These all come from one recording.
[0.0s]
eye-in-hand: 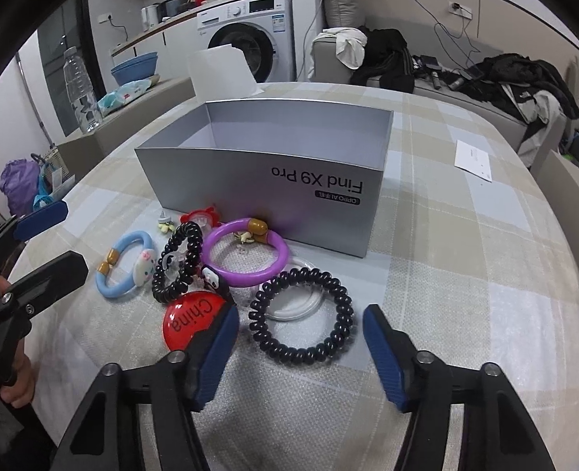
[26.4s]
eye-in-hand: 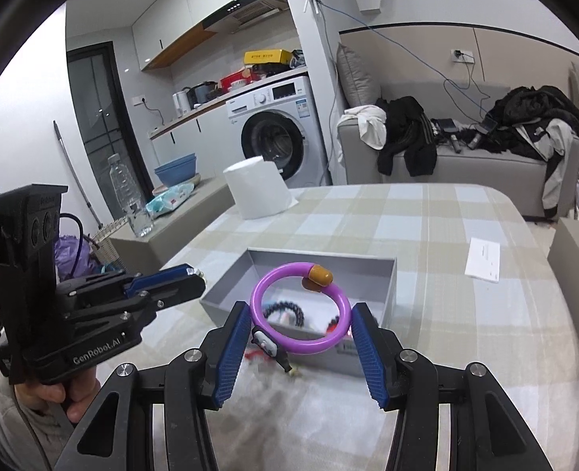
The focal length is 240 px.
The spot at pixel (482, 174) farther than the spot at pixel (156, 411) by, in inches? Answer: 25.2 inches
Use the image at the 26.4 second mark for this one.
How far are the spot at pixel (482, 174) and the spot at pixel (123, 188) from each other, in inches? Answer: 52.3 inches
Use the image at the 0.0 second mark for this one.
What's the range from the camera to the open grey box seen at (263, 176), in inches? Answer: 5.2 inches
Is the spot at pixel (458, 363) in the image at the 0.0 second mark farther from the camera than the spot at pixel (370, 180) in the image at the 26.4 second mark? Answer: no
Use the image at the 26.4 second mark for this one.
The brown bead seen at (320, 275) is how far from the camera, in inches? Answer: 4.9 inches
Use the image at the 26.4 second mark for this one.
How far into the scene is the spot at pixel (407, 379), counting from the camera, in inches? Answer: 2.4 inches
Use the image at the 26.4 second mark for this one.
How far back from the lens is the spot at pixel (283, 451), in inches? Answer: 5.5 inches
